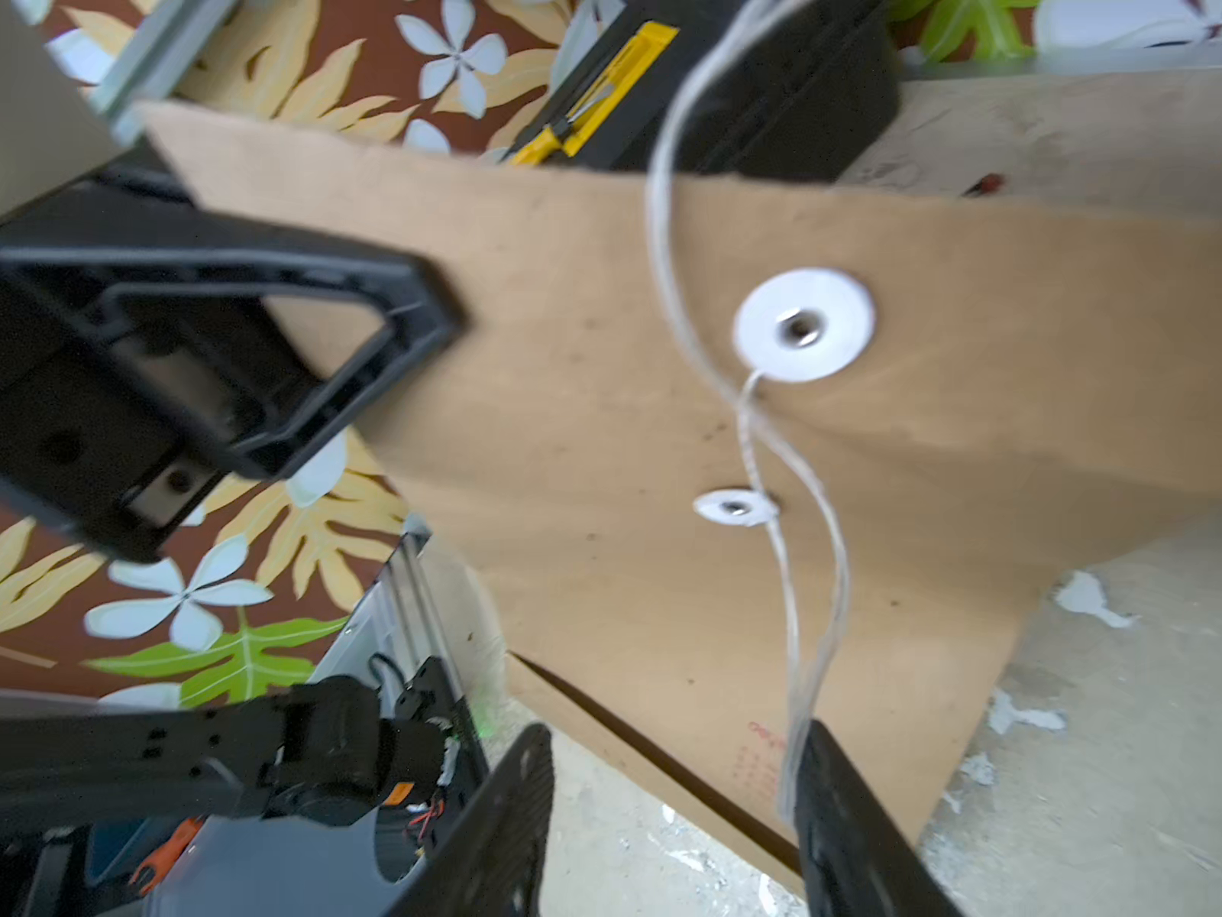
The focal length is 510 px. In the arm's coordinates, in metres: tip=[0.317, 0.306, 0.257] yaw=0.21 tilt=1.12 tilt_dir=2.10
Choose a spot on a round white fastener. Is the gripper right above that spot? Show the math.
Round white fastener: at (805, 319)
Spot straight below the gripper: (892, 783)
Offset right in the image ≈ 0.043 m, ignoring height (the point only appears left of the landing spot because of the viewpoint)
Offset up in the image ≈ 0.058 m
Image right, in the arm's axes = (cos(yaw), sin(yaw)) = (cos(0.21), sin(0.21)) = (0.978, 0.208)
Image up, in the arm's axes = (-sin(yaw), cos(yaw)) = (-0.208, 0.978)
Move = offset right * image right + offset up * image up = 0.043 * (0.978, 0.208) + 0.058 * (-0.208, 0.978) = (0.030, 0.066) m
New position = tip + move = (0.317, 0.306) + (0.030, 0.066) = (0.347, 0.372) m
Distance to move = sqrt(0.030^2 + 0.066^2) = 0.072 m
Lined up (within 0.02 m)? 0.072 >= 0.02, so no
